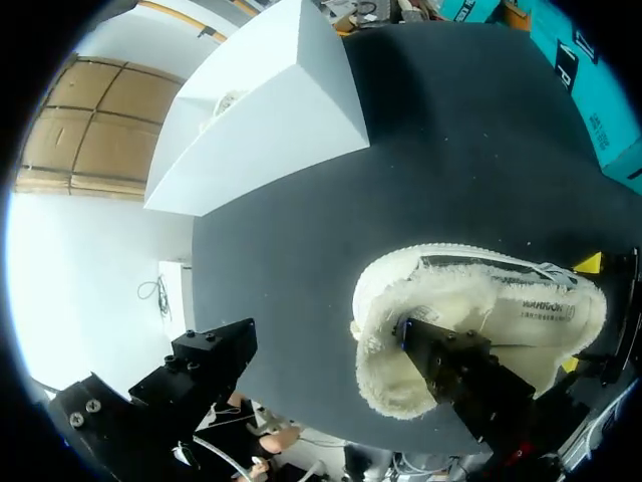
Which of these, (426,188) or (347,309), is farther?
(347,309)

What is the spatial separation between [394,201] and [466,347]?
0.559ft

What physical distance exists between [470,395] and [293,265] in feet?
0.795

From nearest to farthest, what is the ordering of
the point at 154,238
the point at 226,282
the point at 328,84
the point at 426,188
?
the point at 328,84 → the point at 426,188 → the point at 226,282 → the point at 154,238

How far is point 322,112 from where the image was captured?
155mm

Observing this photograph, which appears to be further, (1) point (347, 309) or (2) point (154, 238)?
(2) point (154, 238)

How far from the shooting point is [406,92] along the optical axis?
0.200 m

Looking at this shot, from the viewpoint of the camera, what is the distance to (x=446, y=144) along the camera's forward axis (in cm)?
18.0

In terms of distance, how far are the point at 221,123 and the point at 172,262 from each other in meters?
0.950

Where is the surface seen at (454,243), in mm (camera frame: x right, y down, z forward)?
(120, -4, 177)

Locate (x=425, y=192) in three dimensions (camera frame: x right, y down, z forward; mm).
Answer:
(98, -56, 193)

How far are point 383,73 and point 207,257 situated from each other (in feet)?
1.464

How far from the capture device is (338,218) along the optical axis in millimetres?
239

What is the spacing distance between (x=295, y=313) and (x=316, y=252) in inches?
3.36

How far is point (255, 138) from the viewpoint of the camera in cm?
17.8

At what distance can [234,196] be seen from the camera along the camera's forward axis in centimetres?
32.2

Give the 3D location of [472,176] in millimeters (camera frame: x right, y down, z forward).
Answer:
(144, -71, 167)

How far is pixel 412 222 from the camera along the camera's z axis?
19.9cm

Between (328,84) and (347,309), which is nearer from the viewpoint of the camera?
(328,84)

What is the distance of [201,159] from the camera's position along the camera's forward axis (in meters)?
0.191

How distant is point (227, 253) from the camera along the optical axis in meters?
0.341

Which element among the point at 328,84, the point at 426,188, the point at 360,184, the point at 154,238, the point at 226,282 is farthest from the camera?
the point at 154,238

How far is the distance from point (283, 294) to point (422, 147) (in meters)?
0.248
